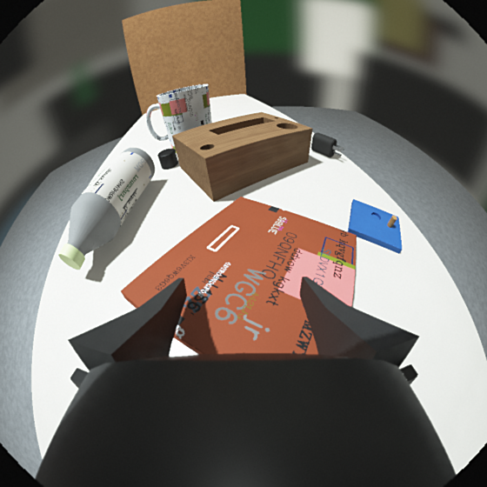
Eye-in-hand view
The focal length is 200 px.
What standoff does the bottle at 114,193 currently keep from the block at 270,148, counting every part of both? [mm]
40 mm
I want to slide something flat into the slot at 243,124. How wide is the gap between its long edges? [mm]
31 mm
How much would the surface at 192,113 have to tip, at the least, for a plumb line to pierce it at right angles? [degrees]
89°
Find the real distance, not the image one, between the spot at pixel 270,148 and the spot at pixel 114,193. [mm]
196 mm
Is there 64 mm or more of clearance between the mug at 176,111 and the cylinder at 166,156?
No
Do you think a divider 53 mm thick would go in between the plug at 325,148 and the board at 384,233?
Yes
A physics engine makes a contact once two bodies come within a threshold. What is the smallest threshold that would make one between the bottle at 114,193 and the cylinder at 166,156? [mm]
34 mm
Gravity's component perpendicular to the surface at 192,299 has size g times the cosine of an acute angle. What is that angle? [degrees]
15°
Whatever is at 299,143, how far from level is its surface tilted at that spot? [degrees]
90°
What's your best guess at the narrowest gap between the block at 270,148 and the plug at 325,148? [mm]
39 mm
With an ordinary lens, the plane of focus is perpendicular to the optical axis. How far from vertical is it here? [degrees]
51°
